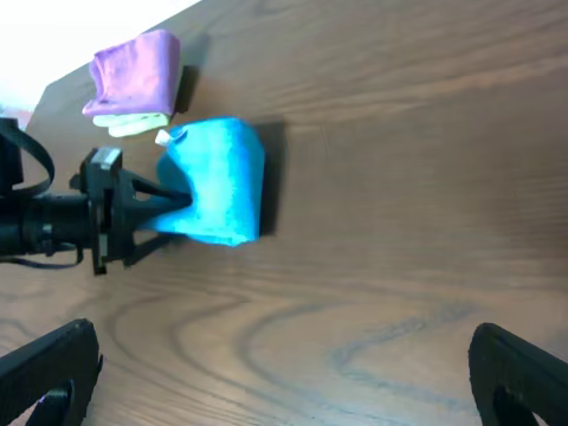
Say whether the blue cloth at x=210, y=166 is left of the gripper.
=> Yes
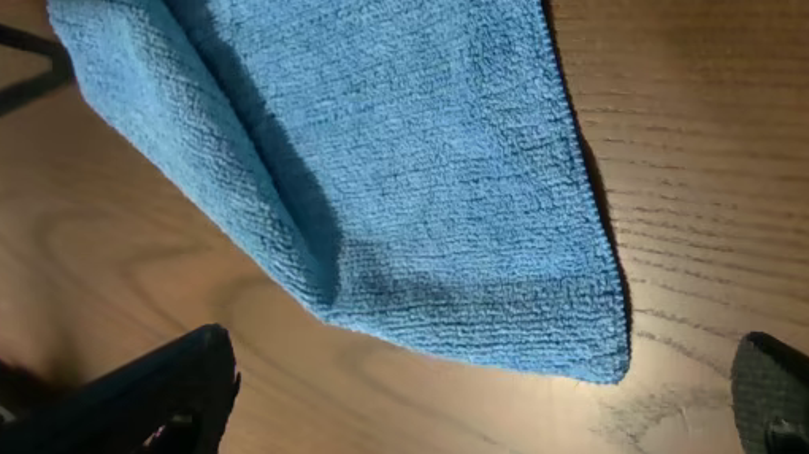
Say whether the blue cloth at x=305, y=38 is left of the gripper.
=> Yes
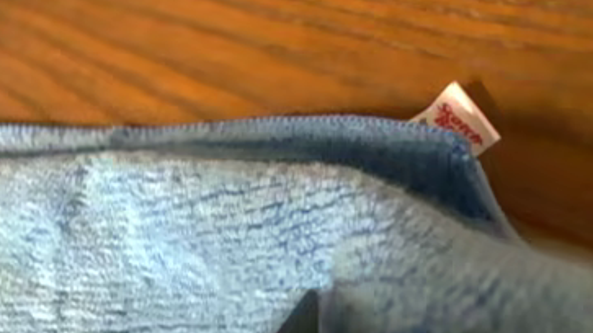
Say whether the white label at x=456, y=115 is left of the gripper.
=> No
